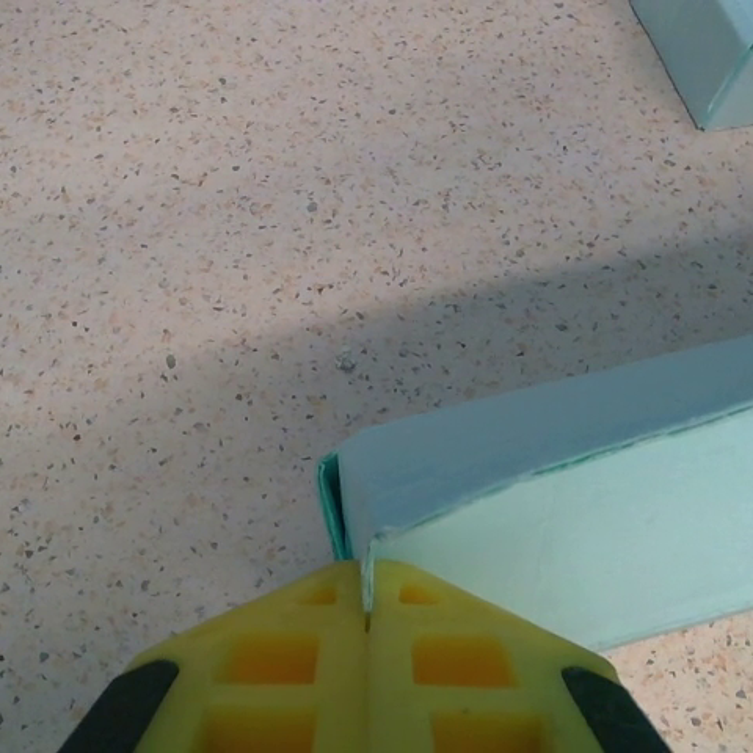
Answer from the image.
Tell me how to nudge the arm so it's aiming right at the narrow pale blue paper box at (745, 61).
A) right by 14.5 cm; down by 7.5 cm
B) right by 14.5 cm; up by 7.5 cm
C) left by 14.5 cm; up by 7.5 cm
D) left by 14.5 cm; down by 7.5 cm
B
What's the depth to the narrow pale blue paper box at (745, 61)?
A) 94.2 cm
B) 23.5 cm
C) 59.3 cm
D) 37.3 cm
B
